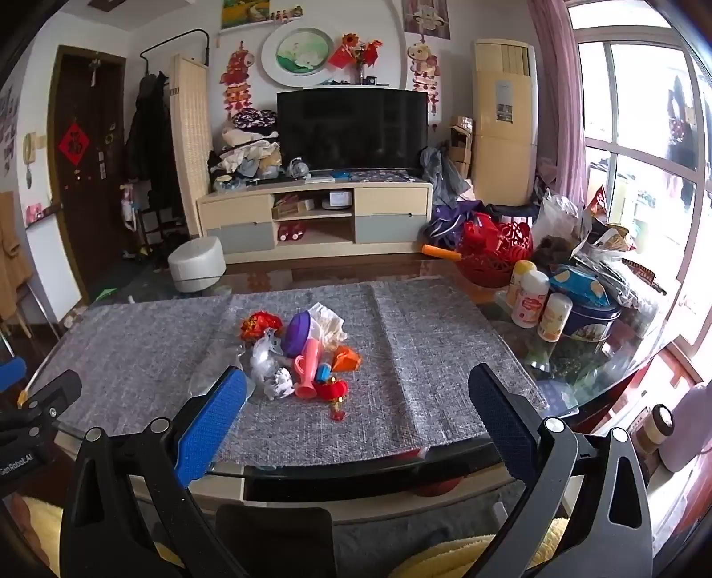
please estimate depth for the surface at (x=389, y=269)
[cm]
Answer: 165
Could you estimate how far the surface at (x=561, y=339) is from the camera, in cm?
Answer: 42
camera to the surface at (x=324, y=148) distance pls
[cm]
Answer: 174
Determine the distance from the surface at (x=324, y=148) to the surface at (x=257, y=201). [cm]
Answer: 63
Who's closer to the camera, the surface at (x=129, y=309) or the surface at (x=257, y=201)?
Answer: surface at (x=129, y=309)
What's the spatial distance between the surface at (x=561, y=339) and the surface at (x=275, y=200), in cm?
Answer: 165
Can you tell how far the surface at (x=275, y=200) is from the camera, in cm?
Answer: 162
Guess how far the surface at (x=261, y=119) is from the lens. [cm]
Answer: 153
